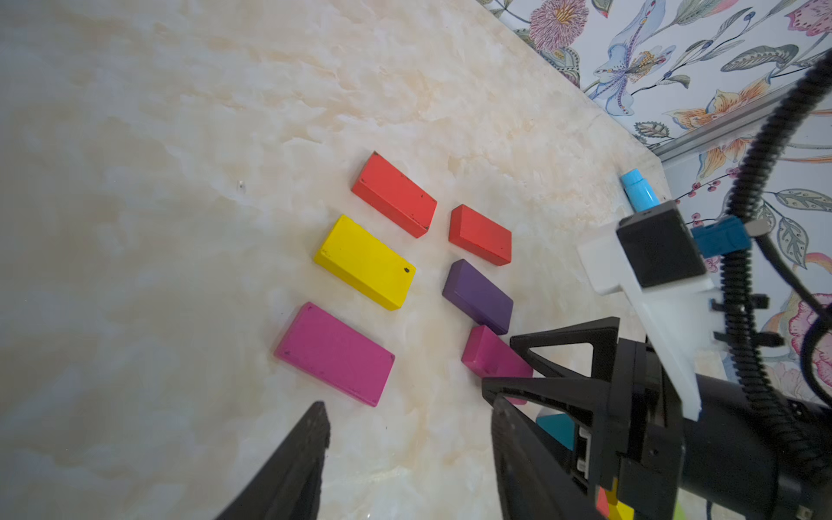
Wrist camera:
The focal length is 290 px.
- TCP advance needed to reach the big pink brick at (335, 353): 5.4 cm.
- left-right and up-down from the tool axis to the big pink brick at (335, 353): 4.1 cm to the left, 2.6 cm down.
